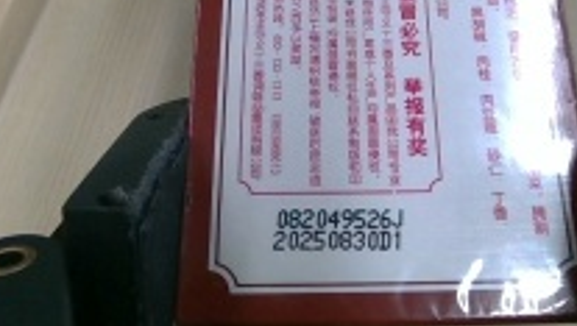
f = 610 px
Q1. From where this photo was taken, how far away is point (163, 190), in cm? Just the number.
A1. 7

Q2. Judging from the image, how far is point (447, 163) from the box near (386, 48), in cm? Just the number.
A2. 2

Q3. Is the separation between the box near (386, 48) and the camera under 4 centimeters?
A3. No.

